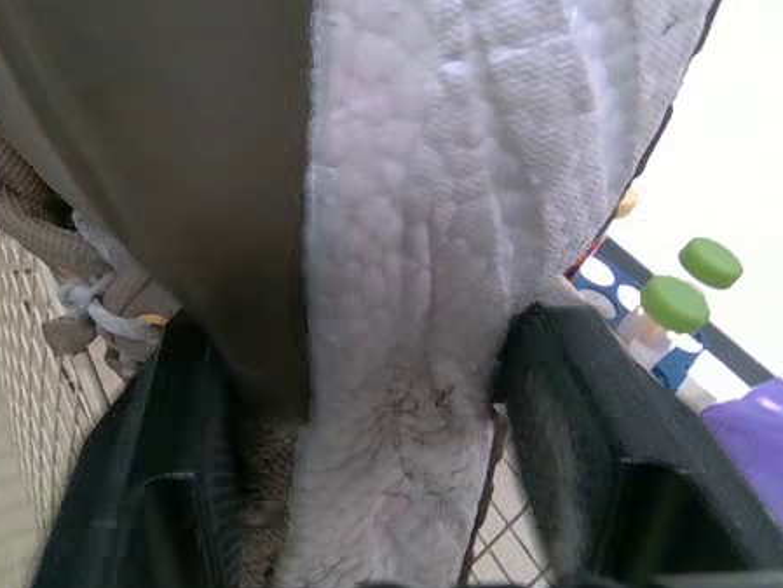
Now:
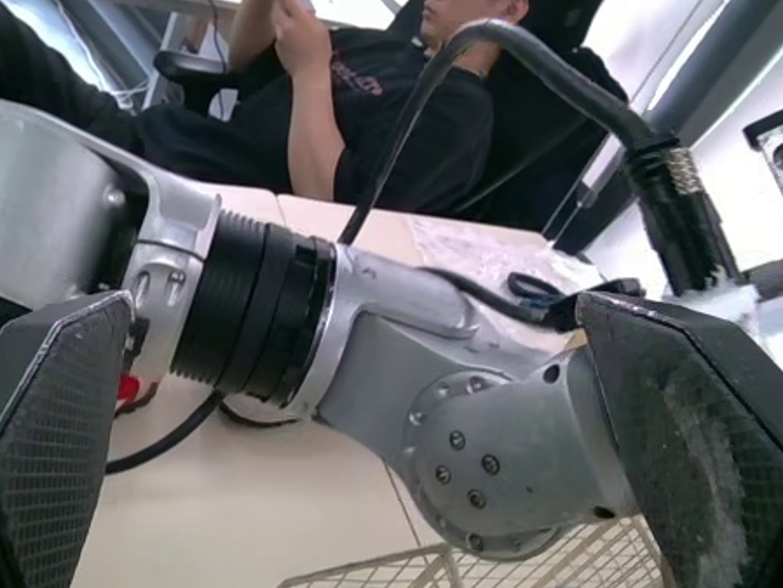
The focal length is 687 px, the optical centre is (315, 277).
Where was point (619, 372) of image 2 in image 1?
on the gripper
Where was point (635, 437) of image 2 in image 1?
on the gripper
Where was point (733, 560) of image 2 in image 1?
on the gripper
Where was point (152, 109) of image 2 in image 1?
out of view
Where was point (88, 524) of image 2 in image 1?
on the gripper
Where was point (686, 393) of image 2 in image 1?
on the gripper
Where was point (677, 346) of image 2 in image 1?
on the gripper
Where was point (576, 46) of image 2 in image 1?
out of view
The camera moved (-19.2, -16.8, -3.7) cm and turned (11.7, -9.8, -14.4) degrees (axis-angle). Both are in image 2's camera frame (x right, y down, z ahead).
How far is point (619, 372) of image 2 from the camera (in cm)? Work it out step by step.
Same point in image 1: it moves with the camera, so can't triangulate
Depth ~ 9.3 cm
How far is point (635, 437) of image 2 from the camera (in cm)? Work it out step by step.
Same point in image 1: it moves with the camera, so can't triangulate
Depth ~ 8.8 cm
